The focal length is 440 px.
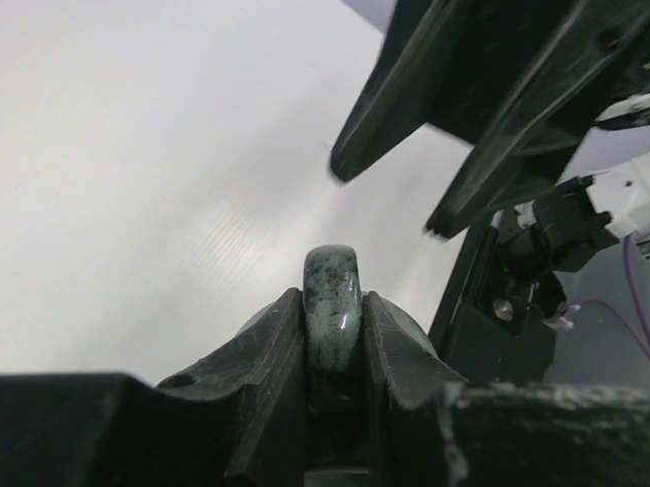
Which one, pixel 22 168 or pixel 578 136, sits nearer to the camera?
pixel 578 136

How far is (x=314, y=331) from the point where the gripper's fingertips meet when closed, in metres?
0.046

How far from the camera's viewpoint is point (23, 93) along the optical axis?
1.352ft

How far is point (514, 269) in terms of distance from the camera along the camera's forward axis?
0.537 m

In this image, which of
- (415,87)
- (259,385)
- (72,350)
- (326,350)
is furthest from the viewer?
(72,350)

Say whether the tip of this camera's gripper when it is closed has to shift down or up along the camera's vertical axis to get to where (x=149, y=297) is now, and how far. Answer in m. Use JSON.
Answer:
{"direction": "down", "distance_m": 0.027}

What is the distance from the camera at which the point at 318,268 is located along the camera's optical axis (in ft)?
0.409

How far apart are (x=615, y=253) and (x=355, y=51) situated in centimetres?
53.8

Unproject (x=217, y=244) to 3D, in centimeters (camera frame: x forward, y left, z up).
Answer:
(41.9, 9.9, 0.0)

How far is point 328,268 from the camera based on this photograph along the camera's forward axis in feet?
0.405

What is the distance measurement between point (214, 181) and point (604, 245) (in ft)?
1.340

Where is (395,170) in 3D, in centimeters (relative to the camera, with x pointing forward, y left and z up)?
(57.1, -9.3, 9.5)

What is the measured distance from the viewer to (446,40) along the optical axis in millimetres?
165

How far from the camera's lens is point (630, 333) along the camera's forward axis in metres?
0.619

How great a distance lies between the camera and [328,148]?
0.538 m

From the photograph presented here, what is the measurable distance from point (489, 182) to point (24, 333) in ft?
1.102

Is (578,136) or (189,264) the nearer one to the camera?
(578,136)

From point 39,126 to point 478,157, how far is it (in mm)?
409

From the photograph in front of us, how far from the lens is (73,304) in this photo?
34.5 cm

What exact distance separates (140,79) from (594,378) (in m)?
0.647

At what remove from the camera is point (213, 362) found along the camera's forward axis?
0.086 metres

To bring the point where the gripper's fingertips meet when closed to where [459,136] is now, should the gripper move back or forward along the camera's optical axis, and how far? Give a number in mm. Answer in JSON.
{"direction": "forward", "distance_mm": 54}

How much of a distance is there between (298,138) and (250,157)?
0.073 metres

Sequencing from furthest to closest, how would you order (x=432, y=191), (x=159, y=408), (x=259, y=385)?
(x=432, y=191) > (x=259, y=385) > (x=159, y=408)

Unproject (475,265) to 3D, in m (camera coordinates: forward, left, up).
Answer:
(0.532, -0.186, -0.027)

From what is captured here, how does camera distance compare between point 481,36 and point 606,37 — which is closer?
point 606,37

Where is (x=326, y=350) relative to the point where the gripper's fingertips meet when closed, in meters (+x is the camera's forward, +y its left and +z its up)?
(-0.051, 0.004, -0.006)
